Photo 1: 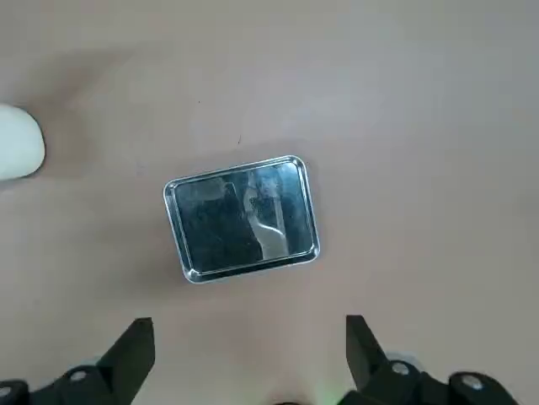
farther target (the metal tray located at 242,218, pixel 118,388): The metal tray located at 242,218.
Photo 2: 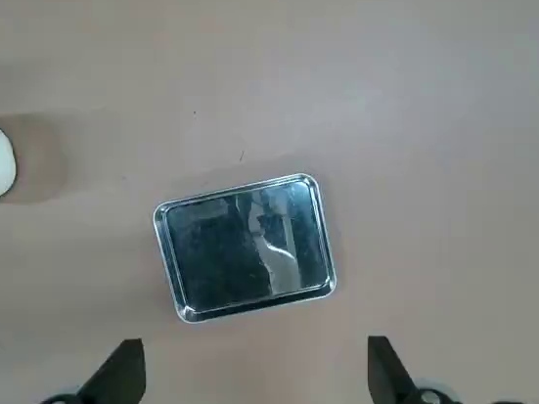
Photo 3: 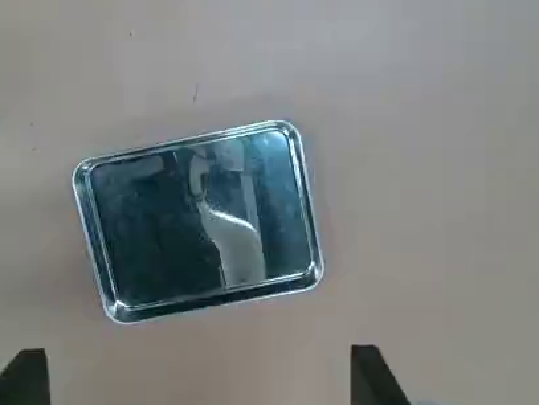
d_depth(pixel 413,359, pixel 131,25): 102 millimeters.
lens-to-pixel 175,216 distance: 596 millimeters.
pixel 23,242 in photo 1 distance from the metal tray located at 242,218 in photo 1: 435 millimeters.
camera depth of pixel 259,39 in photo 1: 574 millimeters.
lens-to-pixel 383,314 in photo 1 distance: 652 millimeters.
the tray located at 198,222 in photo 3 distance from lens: 600 millimeters.
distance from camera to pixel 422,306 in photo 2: 622 millimeters.
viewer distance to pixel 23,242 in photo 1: 632 millimeters.
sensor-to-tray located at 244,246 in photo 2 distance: 611 millimeters.
